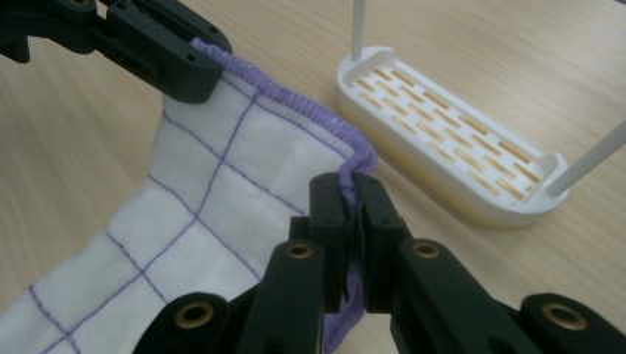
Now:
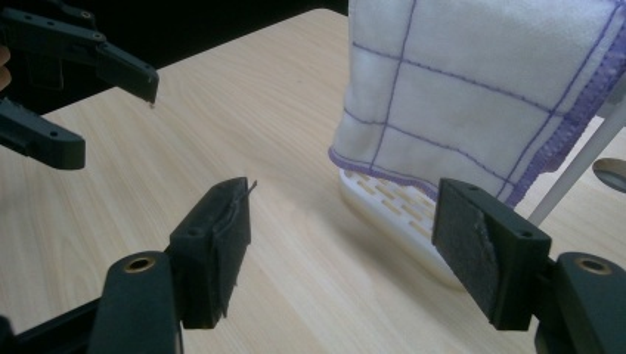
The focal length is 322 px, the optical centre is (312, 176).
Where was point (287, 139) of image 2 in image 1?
[270, 44]
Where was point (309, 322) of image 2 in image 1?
hidden
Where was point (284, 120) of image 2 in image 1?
[266, 20]
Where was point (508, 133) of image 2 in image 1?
out of view
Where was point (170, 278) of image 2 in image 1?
on the gripper
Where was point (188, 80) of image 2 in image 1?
out of view
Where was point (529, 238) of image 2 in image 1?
on the gripper
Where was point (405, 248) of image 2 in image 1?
[421, 176]
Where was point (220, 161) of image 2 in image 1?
hidden
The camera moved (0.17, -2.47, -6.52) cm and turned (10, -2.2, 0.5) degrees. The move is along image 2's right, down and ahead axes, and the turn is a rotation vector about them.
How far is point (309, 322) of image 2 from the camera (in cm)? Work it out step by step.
In image 1: hidden, so can't triangulate
Depth by eye ≈ 23.8 cm
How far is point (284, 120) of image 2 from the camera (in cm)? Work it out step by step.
In image 1: (266, 20)
Lens distortion: small
With the camera's turn undone = (266, 20) rotated by (-10, 2.2, -0.5) degrees = (280, 85)
Shift in y = 85 − 120 = -35 px
Pixels from centre = 85 − 176 = -91 px
Depth = (focal length × move down − pixels from centre × move ahead) ÷ shift = (322 × (-2.47) − (-91) × (-6.52)) ÷ (-35) = (-795.34 − 593.32) ÷ (-35) = -1388.66 ÷ (-35) = 39.7 cm
